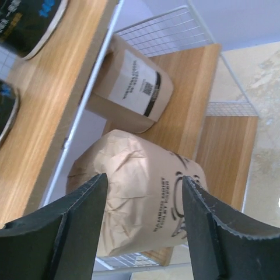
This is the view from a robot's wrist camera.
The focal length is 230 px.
- Say whether the arm needs to shift left or right to align with the tan roll seen at (x=132, y=84).
- Left
- After a 8 inches push forward along its pointing axis, is the end effector still shy of the tan roll seen at (x=132, y=84)? (yes/no)
- No
